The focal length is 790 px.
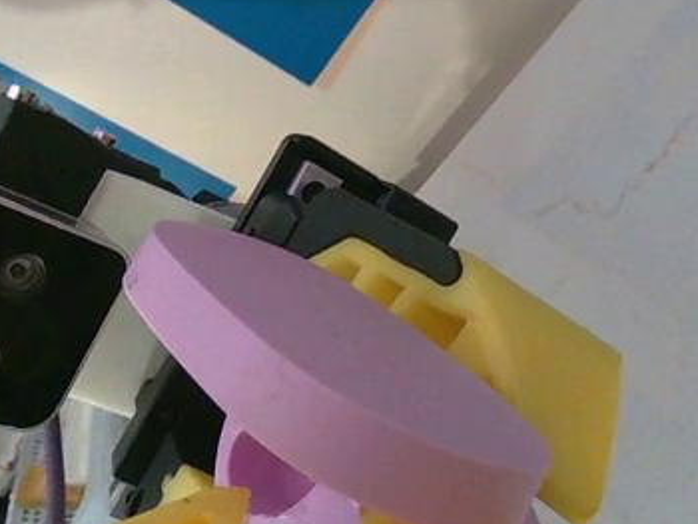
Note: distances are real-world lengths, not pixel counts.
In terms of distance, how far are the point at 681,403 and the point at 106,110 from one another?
515 mm

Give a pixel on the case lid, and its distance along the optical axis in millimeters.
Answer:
[330, 365], 74 millimeters

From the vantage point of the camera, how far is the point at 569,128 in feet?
2.006

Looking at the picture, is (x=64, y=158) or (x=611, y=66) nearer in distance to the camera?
(x=64, y=158)

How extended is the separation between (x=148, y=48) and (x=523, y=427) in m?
0.642

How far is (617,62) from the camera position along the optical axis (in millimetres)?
599

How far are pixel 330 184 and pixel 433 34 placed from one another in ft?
1.899

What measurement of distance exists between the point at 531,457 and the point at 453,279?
0.145ft

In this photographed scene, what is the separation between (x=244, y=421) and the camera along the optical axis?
71 mm

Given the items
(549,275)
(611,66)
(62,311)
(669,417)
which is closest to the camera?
(62,311)

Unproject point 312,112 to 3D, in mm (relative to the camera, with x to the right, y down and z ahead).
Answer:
(-36, -141, 733)

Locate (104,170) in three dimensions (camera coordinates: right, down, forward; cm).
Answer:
(-4.9, -1.8, 15.3)

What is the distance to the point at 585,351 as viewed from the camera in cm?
12.0

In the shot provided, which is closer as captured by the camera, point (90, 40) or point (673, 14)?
point (673, 14)

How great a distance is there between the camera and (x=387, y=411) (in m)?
0.071

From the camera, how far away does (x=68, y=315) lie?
0.147 meters

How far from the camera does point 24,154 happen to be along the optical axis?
142 millimetres

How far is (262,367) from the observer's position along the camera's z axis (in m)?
0.071
